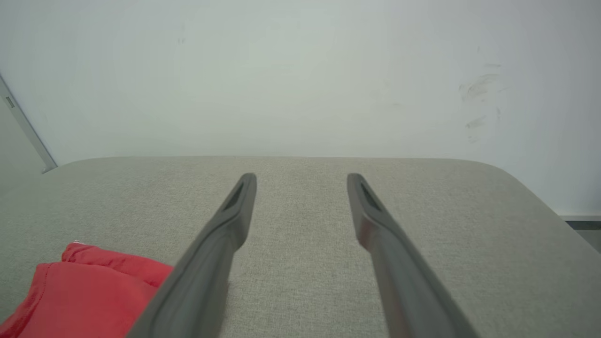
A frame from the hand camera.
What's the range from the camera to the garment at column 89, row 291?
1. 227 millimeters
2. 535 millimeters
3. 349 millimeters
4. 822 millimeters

1

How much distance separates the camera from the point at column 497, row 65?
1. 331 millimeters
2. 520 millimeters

2

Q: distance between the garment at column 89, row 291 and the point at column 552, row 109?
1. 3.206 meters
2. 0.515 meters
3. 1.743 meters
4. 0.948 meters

4

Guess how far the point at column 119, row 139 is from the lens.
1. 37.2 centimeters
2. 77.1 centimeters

2

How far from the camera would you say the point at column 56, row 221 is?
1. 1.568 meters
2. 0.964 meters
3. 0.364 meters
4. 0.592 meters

3

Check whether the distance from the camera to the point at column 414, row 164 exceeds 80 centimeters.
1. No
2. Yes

1

